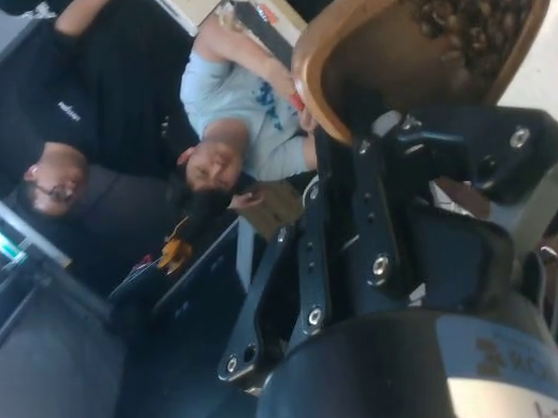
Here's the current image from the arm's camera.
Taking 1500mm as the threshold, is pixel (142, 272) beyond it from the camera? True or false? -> true
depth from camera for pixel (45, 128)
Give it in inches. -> 86.4in
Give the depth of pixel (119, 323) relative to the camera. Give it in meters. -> 4.592m
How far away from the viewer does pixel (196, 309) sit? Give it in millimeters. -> 4085mm
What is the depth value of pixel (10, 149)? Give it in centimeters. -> 438.8cm
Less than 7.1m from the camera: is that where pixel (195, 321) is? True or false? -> true
